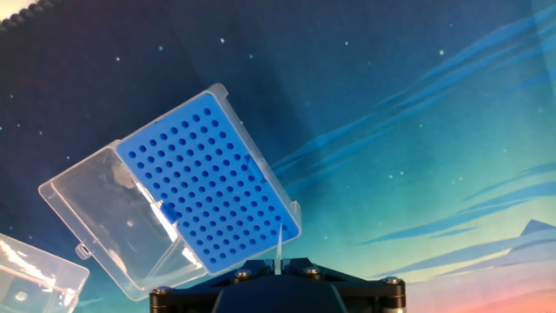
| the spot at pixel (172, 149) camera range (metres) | 0.267 |
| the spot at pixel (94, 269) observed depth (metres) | 0.353 |
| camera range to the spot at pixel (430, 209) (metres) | 0.310 |
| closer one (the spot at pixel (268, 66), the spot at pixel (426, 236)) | spot at pixel (268, 66) |
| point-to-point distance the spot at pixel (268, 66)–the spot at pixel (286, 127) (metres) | 0.046 |
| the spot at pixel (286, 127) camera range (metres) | 0.292 |
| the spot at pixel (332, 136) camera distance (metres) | 0.293 |
